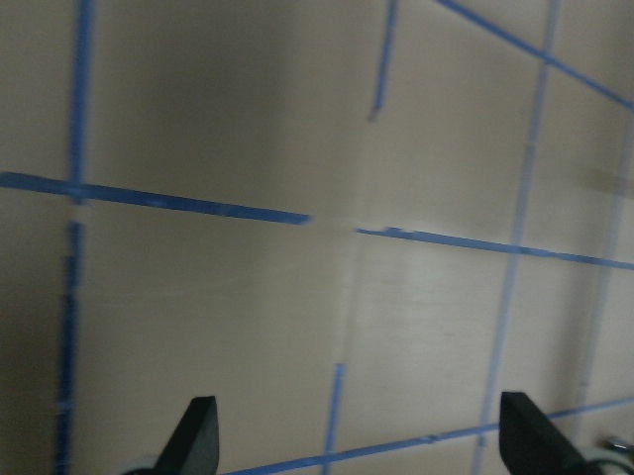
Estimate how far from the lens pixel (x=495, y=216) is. 583 mm
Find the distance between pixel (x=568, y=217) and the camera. 654 mm
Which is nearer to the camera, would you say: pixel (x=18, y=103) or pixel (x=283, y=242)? pixel (x=18, y=103)
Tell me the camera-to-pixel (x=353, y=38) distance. 454 mm
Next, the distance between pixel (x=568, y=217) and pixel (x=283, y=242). 435 mm
